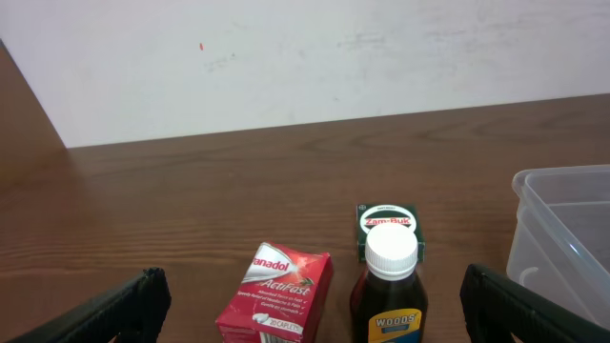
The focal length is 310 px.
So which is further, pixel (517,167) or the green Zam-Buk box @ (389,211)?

Pixel (517,167).

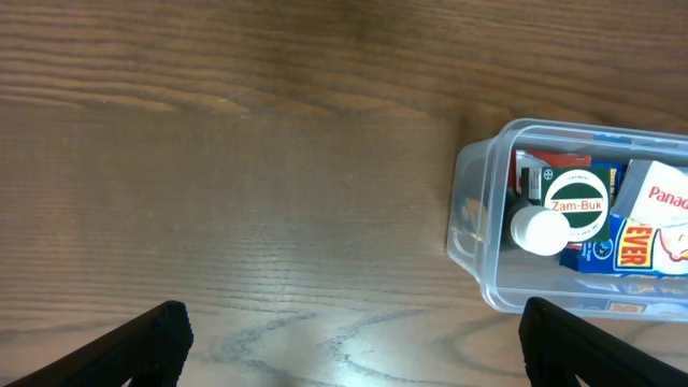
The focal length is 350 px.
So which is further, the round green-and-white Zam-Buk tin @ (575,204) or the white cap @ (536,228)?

The round green-and-white Zam-Buk tin.

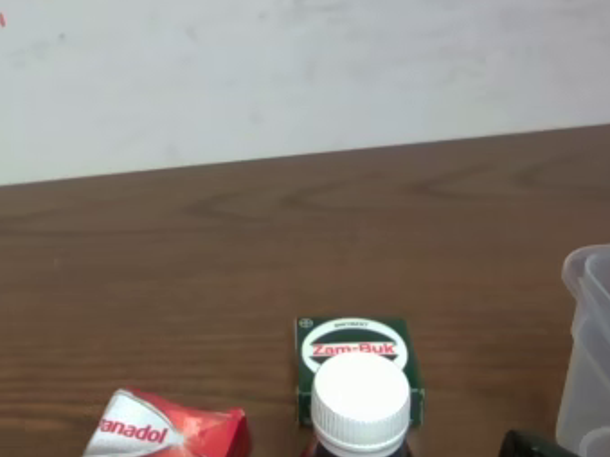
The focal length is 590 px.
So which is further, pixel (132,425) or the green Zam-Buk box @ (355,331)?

The green Zam-Buk box @ (355,331).

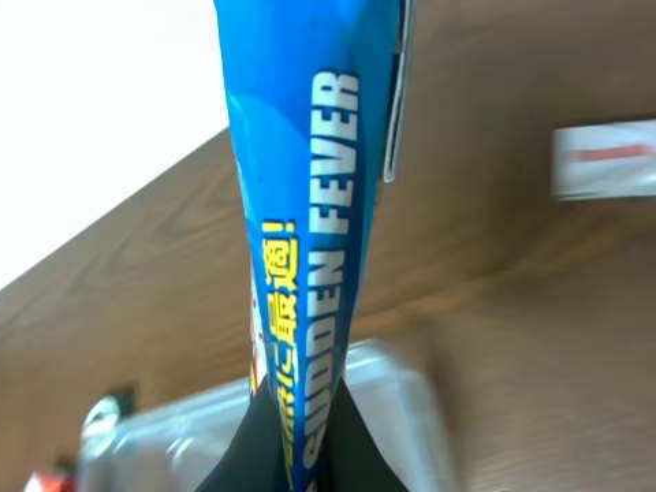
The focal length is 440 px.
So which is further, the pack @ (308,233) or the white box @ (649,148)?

The white box.

